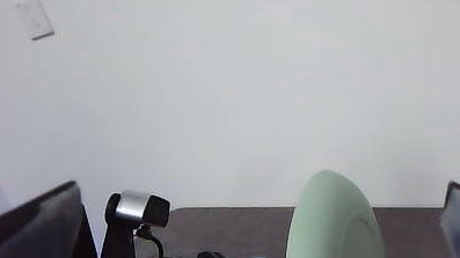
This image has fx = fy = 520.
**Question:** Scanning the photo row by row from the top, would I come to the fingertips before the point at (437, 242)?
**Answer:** Yes.

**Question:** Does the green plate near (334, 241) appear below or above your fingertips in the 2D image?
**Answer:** In the 2D image, the green plate near (334, 241) is below the fingertips.

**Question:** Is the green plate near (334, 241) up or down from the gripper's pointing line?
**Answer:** It's down in the gripper's frame.

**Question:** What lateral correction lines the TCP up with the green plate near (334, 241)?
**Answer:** About 5.8 cm right, I think.

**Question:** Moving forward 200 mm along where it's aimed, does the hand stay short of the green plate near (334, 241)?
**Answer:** Yes

